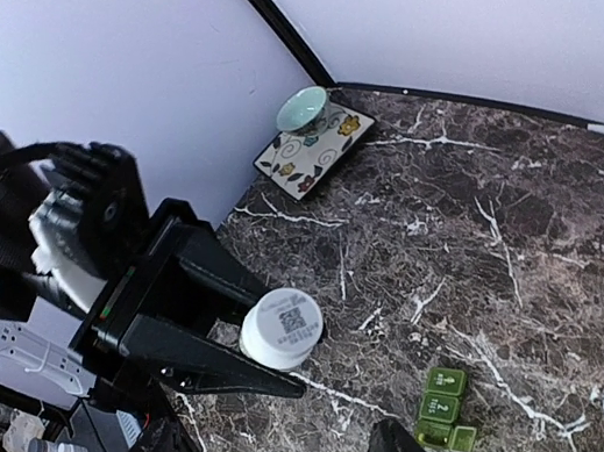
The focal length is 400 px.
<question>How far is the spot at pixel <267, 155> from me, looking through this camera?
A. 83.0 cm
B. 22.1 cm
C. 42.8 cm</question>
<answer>A.</answer>
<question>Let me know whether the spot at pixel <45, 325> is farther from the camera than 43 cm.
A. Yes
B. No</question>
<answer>A.</answer>
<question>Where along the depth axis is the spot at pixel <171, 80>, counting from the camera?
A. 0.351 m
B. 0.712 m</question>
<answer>B.</answer>
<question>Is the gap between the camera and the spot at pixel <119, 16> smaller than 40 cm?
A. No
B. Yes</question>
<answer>A.</answer>
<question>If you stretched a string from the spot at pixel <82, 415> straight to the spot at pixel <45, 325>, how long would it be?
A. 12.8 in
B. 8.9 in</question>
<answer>B.</answer>
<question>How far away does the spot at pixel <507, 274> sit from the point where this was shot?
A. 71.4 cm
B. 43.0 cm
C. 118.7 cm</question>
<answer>B.</answer>
